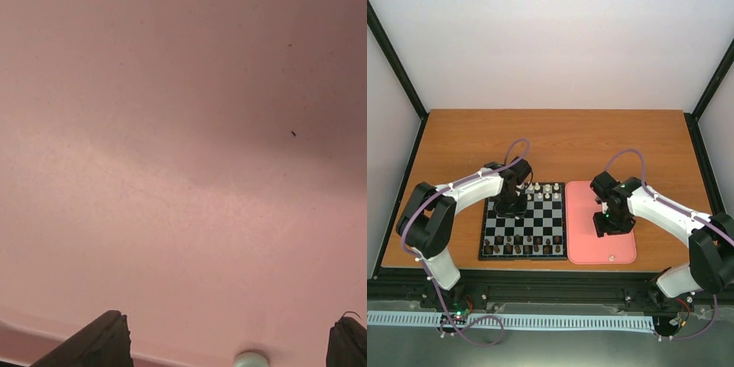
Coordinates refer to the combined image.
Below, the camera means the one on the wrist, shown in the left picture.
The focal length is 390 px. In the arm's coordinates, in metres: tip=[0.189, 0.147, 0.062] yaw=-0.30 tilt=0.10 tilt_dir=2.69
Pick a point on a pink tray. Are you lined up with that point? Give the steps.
Pink tray: at (208, 162)
Where the gripper would land: (246, 236)
Gap right in the picture: about -0.013 m
Gap up in the picture: about 0.028 m
Picture right, in the arm's axes = (cos(yaw), sin(yaw)) = (cos(-0.30), sin(-0.30)) = (0.955, -0.296)
Picture up, in the arm's axes = (-sin(yaw), cos(yaw)) = (0.296, 0.955)
Move = gap right * picture right + gap up * picture up = -0.013 * (0.955, -0.296) + 0.028 * (0.296, 0.955) = (-0.004, 0.031) m
Goal = tip + move = (0.189, 0.147) + (-0.004, 0.031) = (0.185, 0.178) m
Distance to move = sqrt((-0.004)^2 + 0.031^2) = 0.031 m
Lined up (within 0.02 m)? 0.031 >= 0.02, so no
